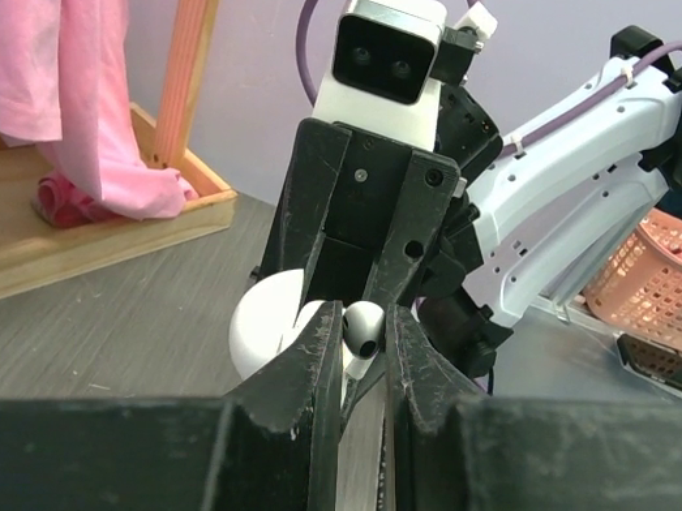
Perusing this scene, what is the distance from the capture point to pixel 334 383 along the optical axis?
0.107 meters

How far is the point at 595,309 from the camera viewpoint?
0.850 meters

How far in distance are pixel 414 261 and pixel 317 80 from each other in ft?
1.789

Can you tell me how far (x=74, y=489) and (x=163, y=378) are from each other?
483 millimetres

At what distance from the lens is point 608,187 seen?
424 millimetres

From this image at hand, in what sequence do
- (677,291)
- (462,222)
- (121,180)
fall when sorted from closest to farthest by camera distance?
(462,222)
(121,180)
(677,291)

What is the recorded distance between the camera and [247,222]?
713 mm

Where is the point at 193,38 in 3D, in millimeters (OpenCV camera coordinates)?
(-165, -244, 581)

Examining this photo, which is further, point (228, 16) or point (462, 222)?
point (228, 16)

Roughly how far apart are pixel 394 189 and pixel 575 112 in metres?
0.214

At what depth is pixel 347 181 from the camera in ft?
0.752

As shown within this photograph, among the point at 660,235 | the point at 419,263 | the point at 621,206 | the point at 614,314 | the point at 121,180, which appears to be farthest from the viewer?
the point at 660,235

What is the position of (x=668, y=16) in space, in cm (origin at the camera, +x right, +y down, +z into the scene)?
(39.8, -29.1, 59.7)

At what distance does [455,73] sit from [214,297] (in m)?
0.429

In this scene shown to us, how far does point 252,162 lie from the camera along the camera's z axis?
2.541ft

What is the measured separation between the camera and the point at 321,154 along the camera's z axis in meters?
0.214

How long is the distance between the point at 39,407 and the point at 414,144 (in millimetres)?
217

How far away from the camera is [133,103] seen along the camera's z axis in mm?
737

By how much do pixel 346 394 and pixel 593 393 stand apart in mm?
644

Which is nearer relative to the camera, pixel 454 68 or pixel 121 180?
pixel 454 68

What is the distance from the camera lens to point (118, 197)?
0.477 metres

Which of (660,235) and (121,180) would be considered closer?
(121,180)

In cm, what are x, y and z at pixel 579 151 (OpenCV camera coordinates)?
(17.1, -7.4, 35.7)
